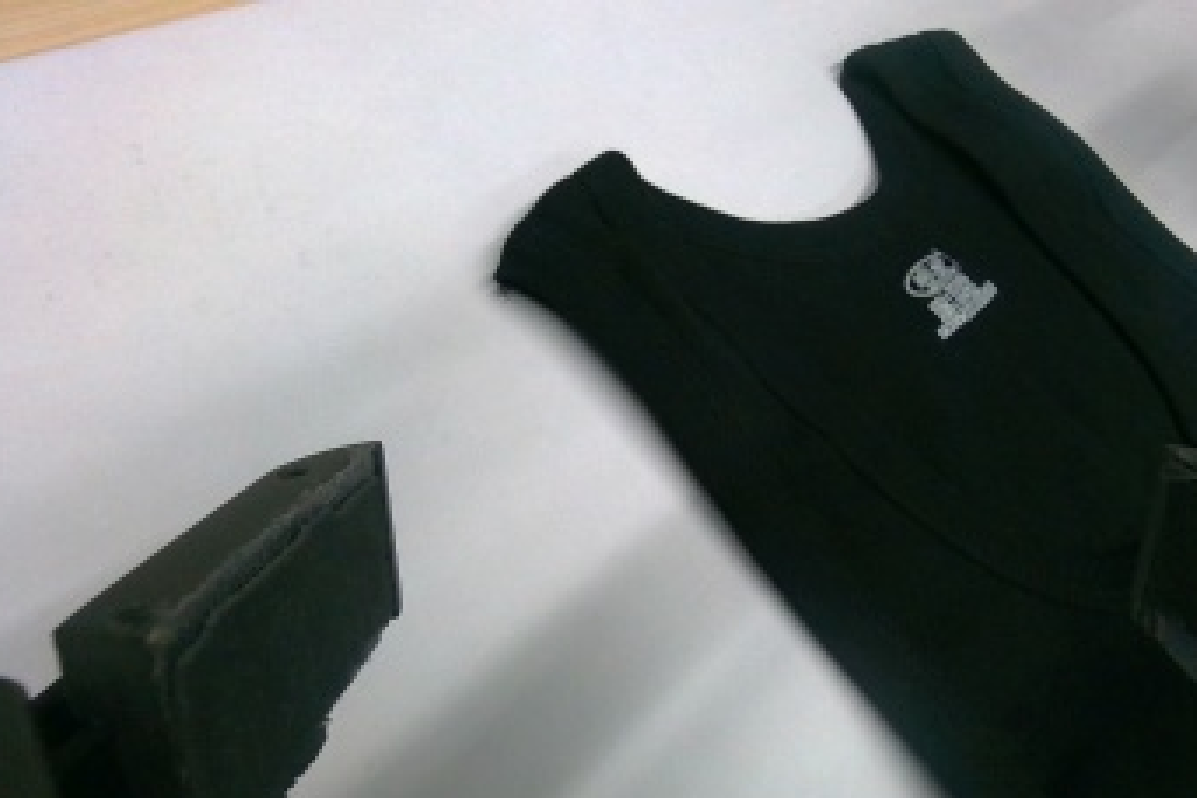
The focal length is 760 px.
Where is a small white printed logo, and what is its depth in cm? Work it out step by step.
Pixel: (936, 285)
Edges: (926, 256), (972, 317)
Size in pixels = sqrt((972 - 926)^2 + (317 - 256)^2) = 76 px
Real size: about 2.4 cm
Depth = focal length * real size / size in pixels = 760 * 2.4 / 76 = 24.0 cm
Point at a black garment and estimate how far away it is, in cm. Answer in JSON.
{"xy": [922, 407], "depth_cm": 20.3}
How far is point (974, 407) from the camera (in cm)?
20.9
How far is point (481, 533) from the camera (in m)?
0.158
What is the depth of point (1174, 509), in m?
0.083
